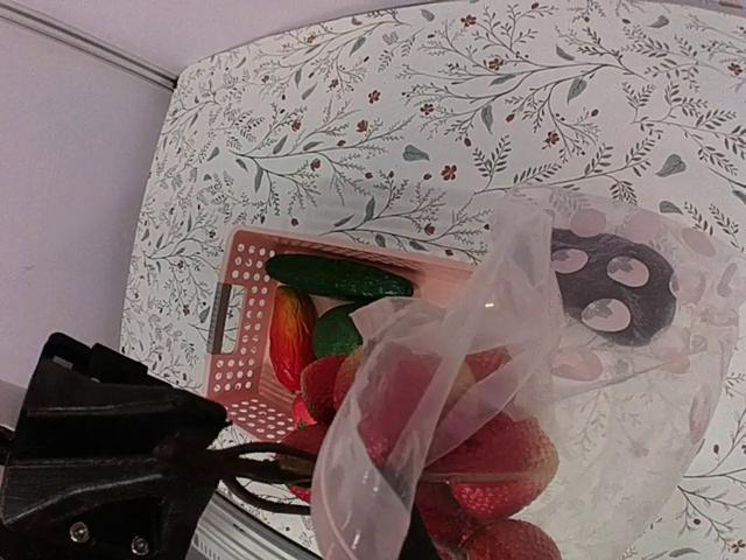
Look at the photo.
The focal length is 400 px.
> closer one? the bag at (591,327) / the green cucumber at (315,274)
the bag
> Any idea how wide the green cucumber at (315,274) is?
3.8 centimetres
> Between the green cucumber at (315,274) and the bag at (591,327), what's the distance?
26.1 centimetres
